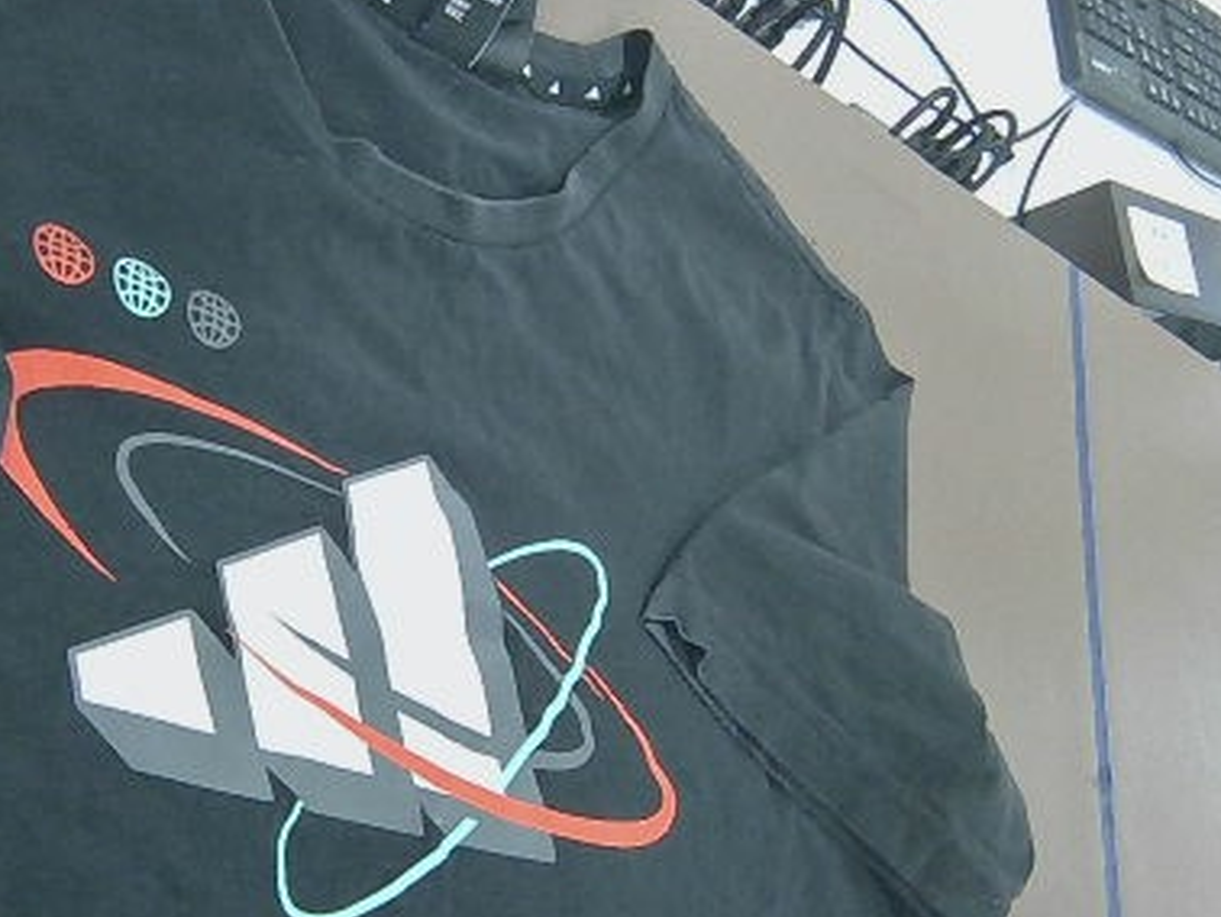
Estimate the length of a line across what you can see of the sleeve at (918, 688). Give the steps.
Actual span ≈ 16.2 cm
Edges: (756, 476), (1025, 827)
Apparent span = √((1025 − 756)² + (827 − 476)²) = 442 px
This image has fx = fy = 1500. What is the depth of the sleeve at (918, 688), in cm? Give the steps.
Depth = focal length × actual span ÷ apparent span = 1500 × 16.2 ÷ 442 = 55.0 cm
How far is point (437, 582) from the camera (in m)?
0.454
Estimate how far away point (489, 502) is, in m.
0.474
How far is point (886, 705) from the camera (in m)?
0.534
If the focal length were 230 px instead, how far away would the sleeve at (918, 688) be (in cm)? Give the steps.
Depth = focal length × actual span ÷ apparent span = 230 × 16.2 ÷ 442 = 8.4 cm
